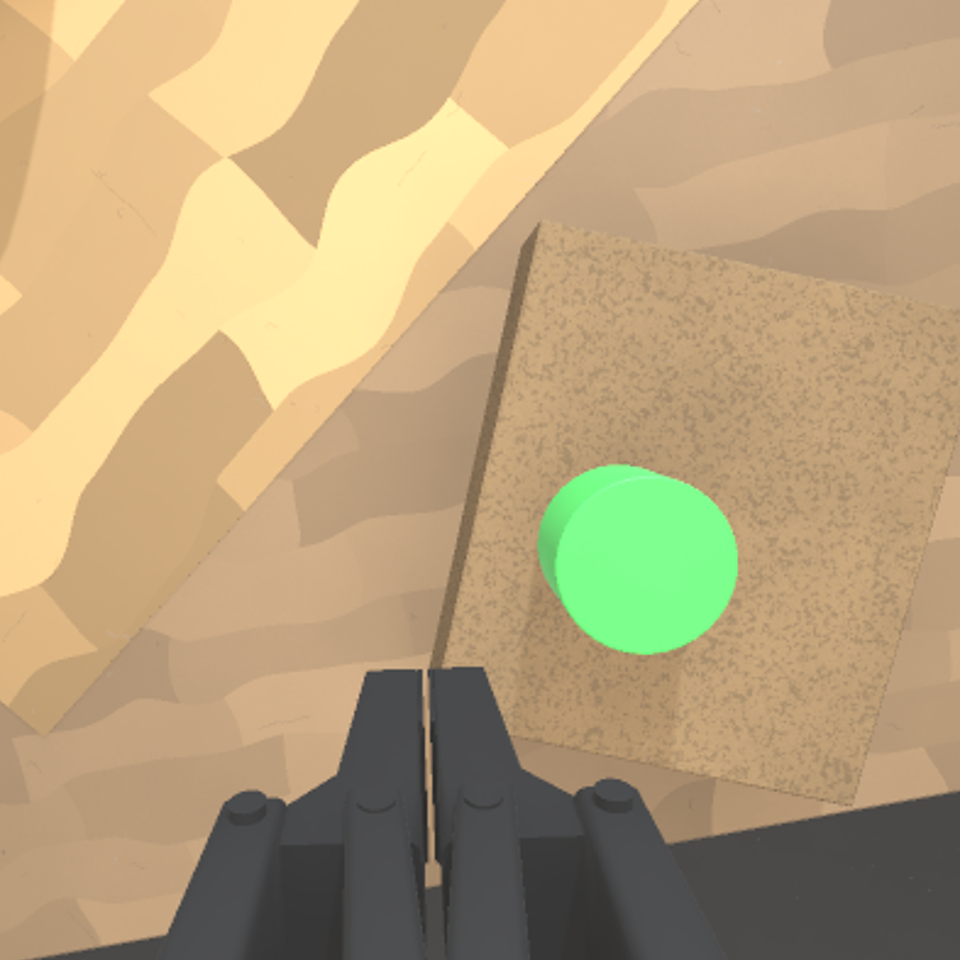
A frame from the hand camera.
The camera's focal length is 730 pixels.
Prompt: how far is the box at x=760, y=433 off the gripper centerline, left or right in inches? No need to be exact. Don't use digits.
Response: Right by three inches

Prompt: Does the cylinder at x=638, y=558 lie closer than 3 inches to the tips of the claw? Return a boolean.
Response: True

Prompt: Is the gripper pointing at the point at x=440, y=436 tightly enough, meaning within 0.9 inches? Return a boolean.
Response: False

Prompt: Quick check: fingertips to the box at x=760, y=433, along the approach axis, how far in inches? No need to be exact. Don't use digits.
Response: Two inches

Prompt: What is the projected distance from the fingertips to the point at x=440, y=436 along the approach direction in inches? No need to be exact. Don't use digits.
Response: Three inches

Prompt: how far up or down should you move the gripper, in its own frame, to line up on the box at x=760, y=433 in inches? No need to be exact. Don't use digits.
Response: Up by two inches

